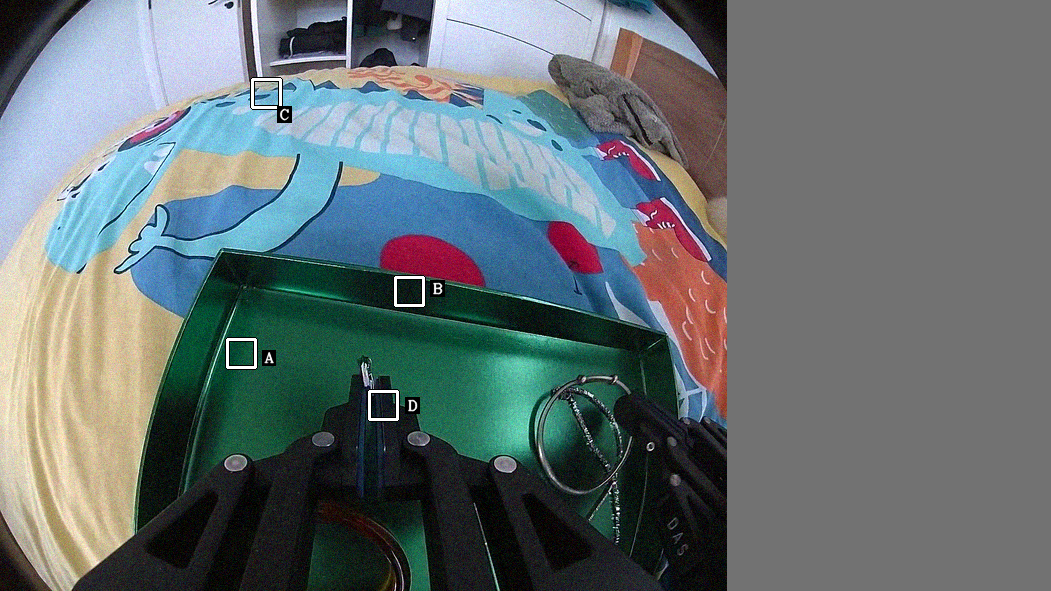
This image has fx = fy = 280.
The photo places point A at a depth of 135 mm.
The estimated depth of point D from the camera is 97 mm.
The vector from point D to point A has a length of 82 mm.
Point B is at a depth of 135 mm.
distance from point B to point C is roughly 506 mm
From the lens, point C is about 378 mm away.
